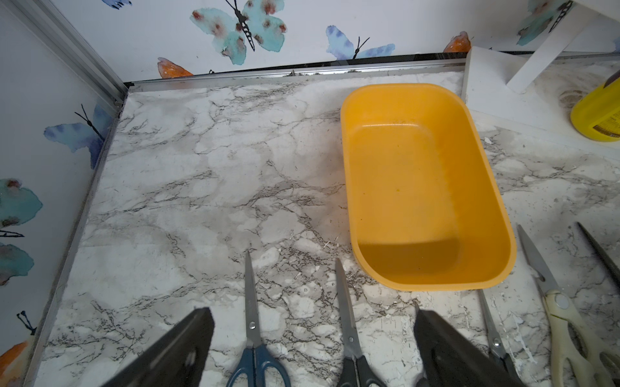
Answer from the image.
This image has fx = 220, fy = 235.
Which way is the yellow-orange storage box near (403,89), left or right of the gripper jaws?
right
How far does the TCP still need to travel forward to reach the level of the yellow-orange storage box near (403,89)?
about 26.3 centimeters
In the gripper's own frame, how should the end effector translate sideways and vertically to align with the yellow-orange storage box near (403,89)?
right by 12.3 centimeters / up by 7.7 centimeters
